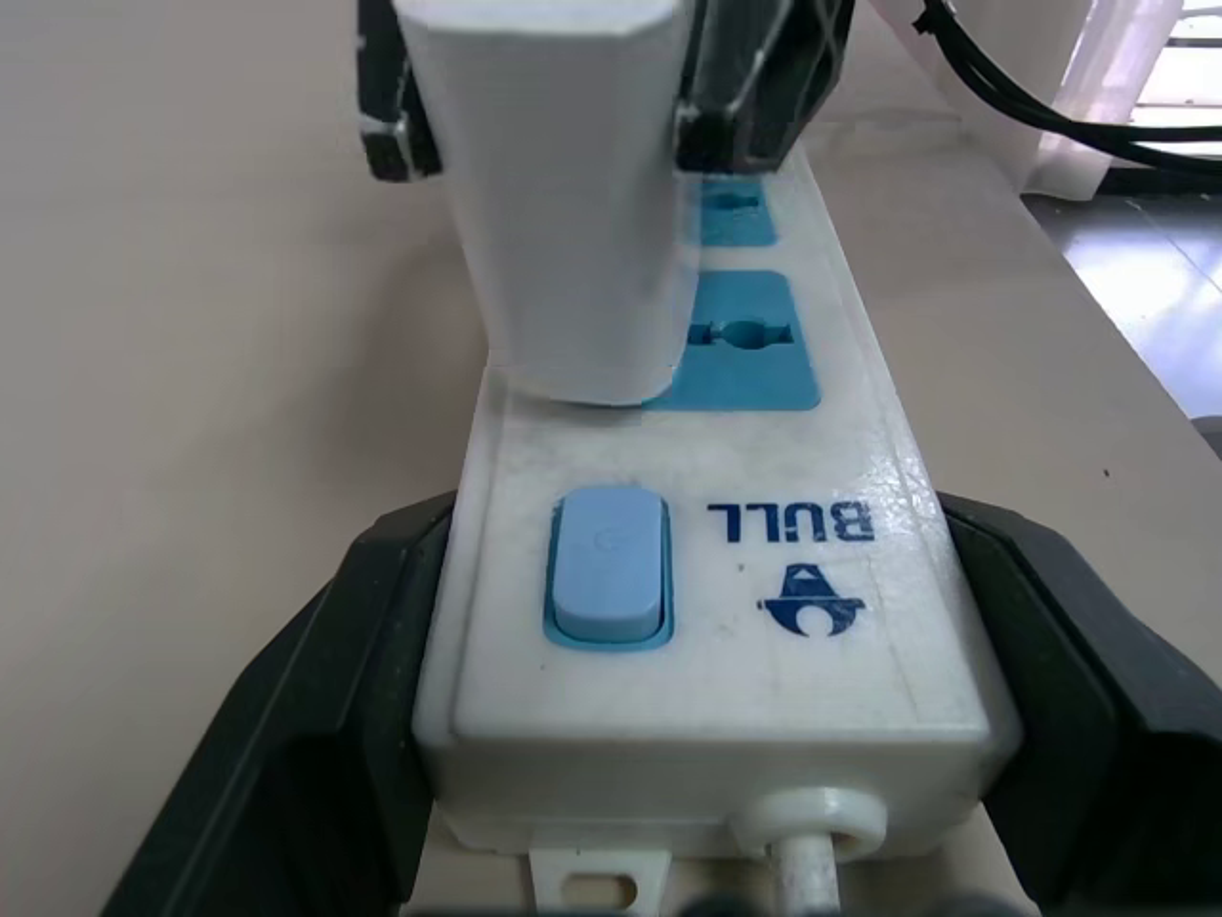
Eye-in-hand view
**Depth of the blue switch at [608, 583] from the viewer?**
8 cm

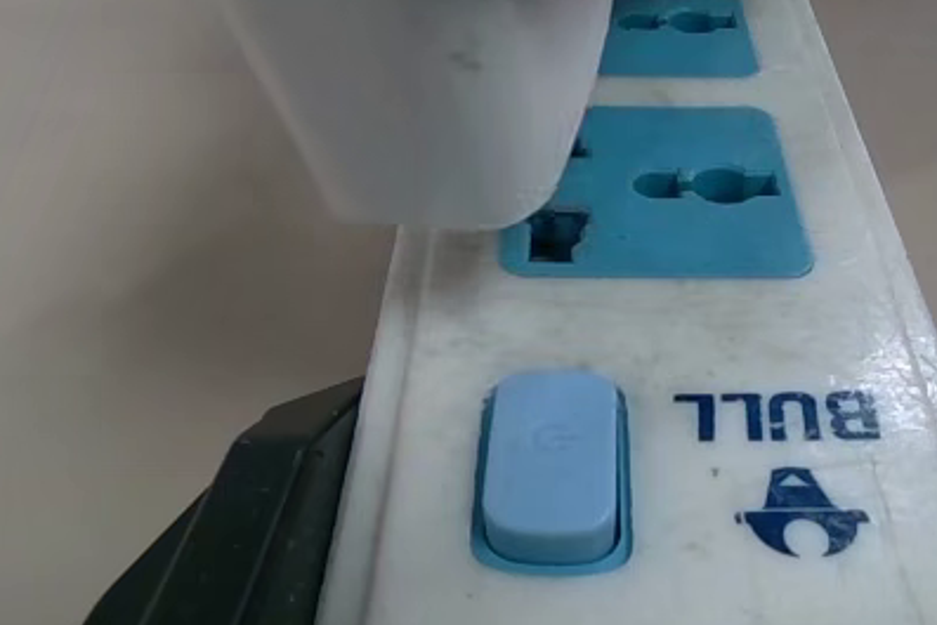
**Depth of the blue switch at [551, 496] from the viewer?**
7 cm

